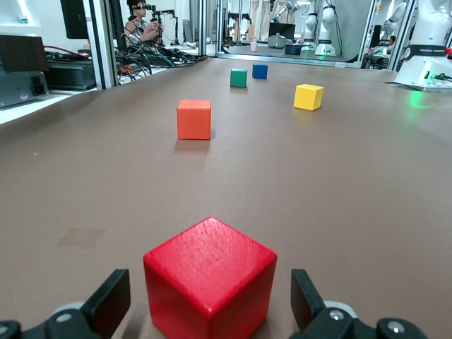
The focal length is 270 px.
the yellow cube near [309, 97] measured width: 2.4 inches
range to the orange cube near [194, 118]: 15.8 inches
distance camera to the red block: 4.5 inches
